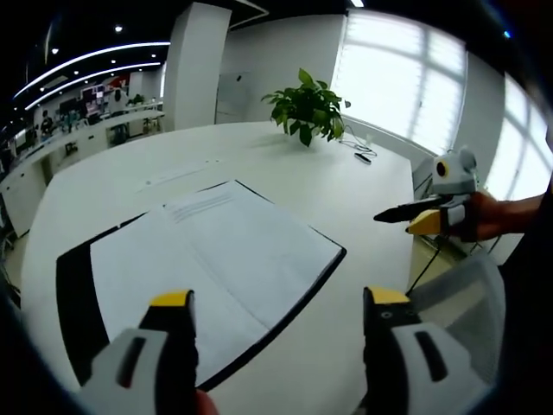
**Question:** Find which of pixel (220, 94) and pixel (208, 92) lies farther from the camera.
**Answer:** Pixel (220, 94)

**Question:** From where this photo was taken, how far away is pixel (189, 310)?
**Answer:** Around 3.0 in

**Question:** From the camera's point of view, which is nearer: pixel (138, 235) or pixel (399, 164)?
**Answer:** Pixel (138, 235)

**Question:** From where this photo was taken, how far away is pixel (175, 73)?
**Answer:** Around 69.2 in

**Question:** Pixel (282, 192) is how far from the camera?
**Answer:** Around 17.5 in

